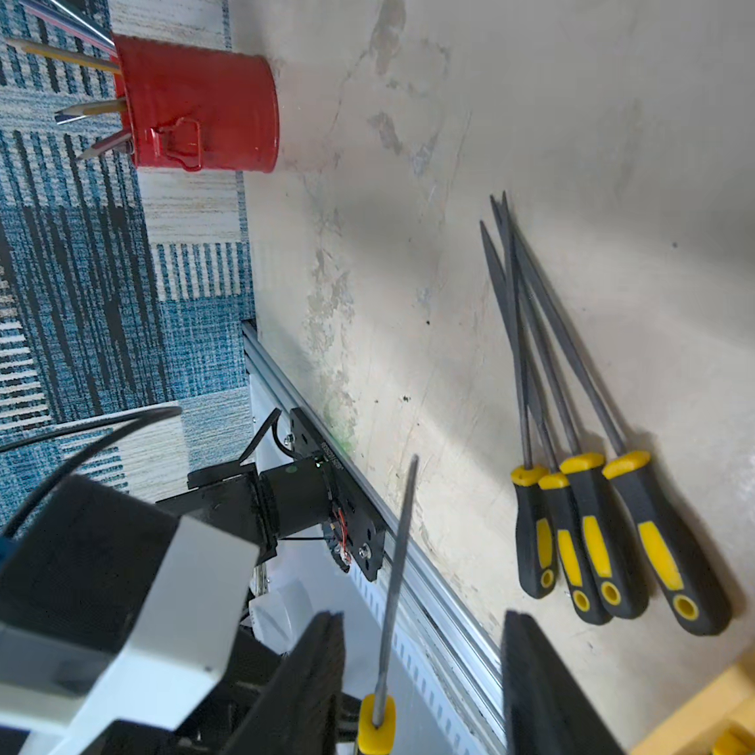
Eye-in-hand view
> L/R offset to the red cup from the tips?
a) 18.5 cm to the right
b) 18.5 cm to the left
b)
> By how much should the gripper move forward to bring its tips level with the red cup?
a) 36.2 cm
b) 73.4 cm
a)
> How much up-down offset separates the red cup from the TCP's approach line in the tool frame?
a) 12.2 cm down
b) 12.2 cm up
b)
